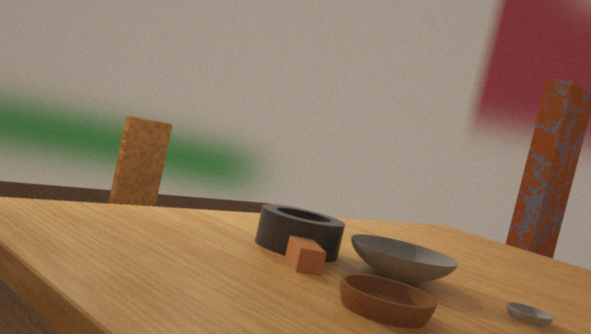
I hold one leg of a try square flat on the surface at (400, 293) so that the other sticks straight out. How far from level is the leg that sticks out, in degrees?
15
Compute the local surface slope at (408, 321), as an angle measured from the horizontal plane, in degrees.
70
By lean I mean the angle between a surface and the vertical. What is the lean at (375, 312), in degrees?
17
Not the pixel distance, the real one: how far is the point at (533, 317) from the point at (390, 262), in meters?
0.17
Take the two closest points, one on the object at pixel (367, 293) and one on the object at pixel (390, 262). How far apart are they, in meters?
0.06
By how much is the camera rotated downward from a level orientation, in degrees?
3
